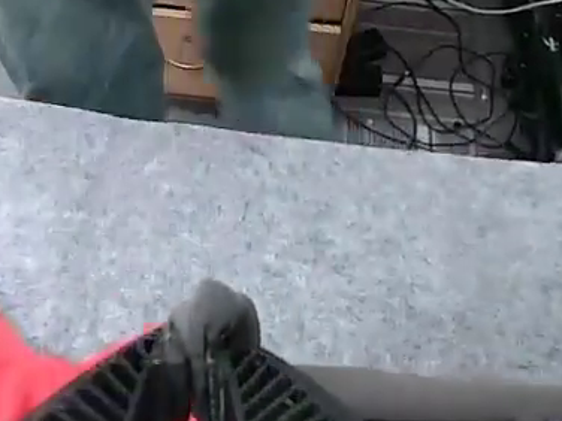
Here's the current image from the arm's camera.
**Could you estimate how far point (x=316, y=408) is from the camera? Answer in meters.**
The camera is 0.102 m from point (x=316, y=408).

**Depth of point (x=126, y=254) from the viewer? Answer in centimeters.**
Point (x=126, y=254) sits about 29.5 cm away.

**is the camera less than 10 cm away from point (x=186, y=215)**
No

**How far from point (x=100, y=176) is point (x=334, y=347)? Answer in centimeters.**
About 13.2 cm.

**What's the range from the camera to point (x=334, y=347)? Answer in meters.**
Close to 0.284 m.

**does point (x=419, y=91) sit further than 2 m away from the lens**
No

